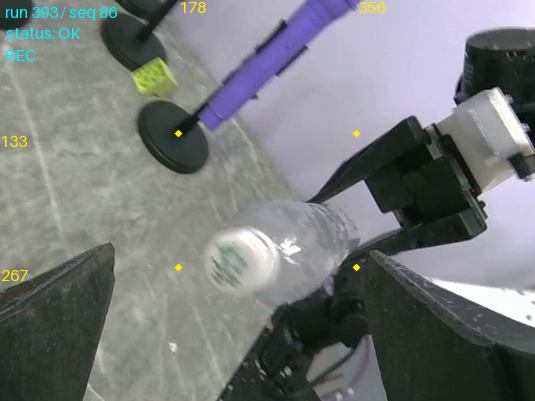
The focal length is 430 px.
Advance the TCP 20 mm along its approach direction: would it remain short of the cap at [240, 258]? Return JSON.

{"answer": true}

